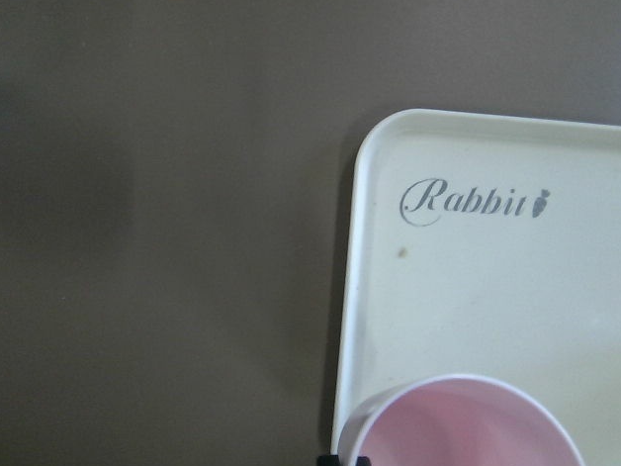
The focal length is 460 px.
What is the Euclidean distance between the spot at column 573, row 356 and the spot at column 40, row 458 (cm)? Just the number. 31.3
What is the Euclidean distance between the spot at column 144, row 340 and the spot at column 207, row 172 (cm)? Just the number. 10.1
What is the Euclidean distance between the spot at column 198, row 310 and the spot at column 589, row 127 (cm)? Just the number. 24.8
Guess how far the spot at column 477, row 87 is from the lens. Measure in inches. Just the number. 10.7
